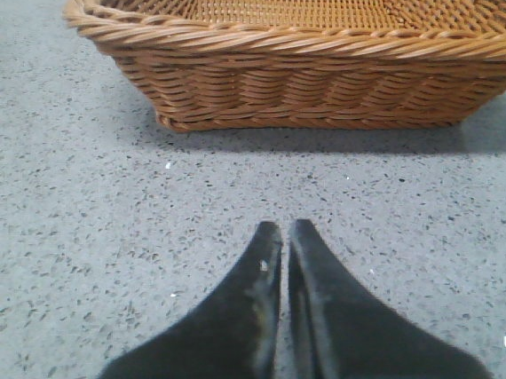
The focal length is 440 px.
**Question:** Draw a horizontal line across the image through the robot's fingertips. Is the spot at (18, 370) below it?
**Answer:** yes

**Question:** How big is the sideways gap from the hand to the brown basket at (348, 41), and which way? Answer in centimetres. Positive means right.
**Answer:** +3

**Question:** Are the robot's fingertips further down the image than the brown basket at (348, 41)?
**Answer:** yes

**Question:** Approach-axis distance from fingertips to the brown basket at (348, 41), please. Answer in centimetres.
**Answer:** 9

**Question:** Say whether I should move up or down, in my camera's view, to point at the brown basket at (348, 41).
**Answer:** up

